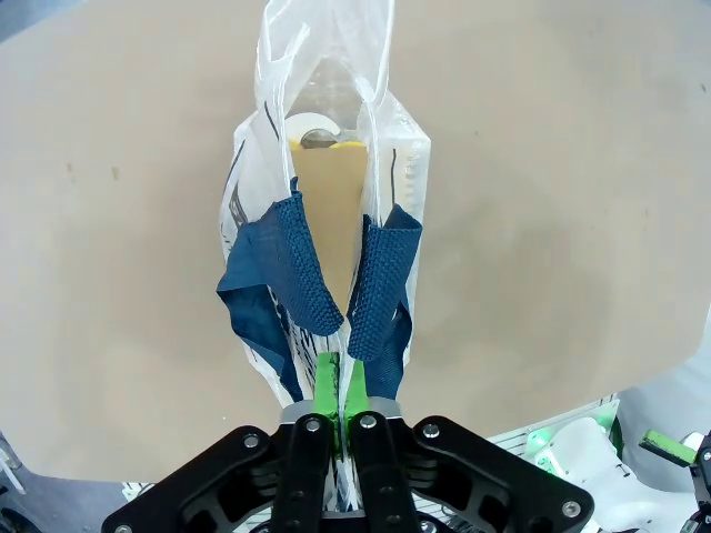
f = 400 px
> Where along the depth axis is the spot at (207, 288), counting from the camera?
15.3 in
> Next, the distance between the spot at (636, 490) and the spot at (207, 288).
29.6 in
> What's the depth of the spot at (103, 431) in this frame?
16.9 in
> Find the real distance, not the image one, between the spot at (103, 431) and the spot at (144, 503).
18.7 in
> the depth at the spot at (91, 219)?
13.6 in
